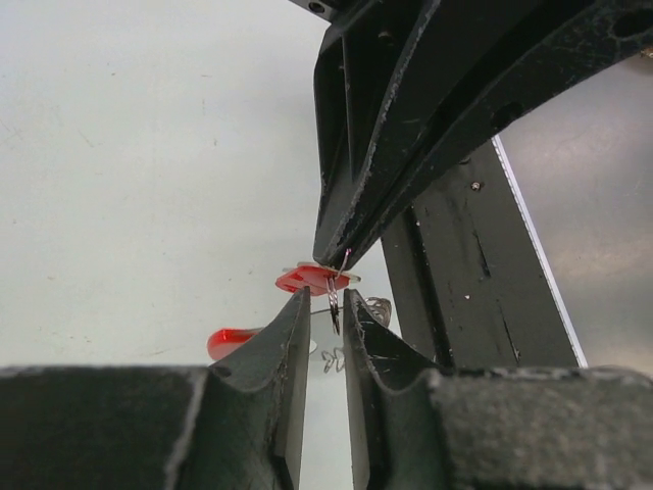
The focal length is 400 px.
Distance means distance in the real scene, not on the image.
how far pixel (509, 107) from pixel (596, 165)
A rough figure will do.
18 inches
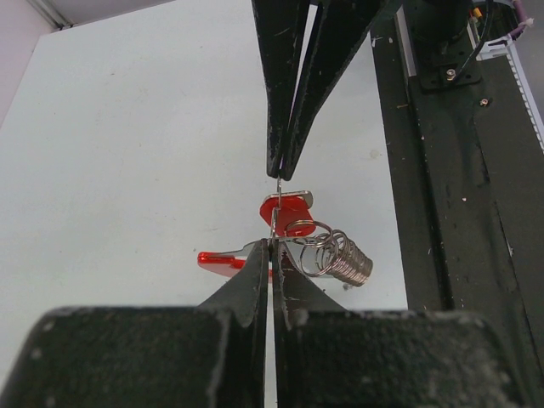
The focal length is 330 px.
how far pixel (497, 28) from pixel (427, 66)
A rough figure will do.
4 inches
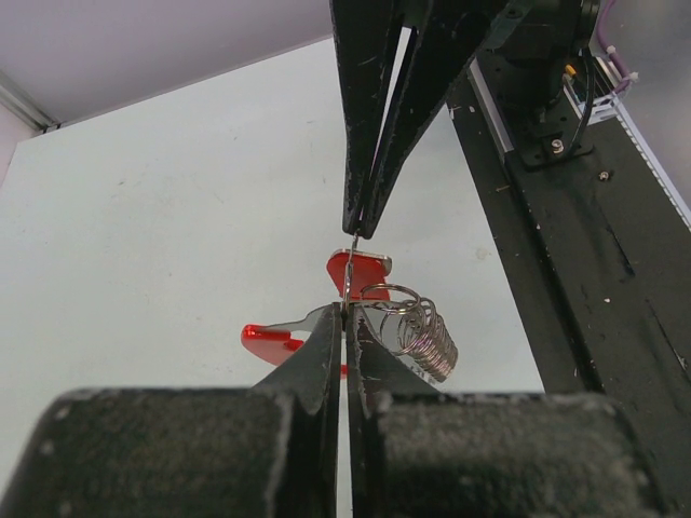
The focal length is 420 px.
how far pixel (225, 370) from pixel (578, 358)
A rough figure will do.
13 inches
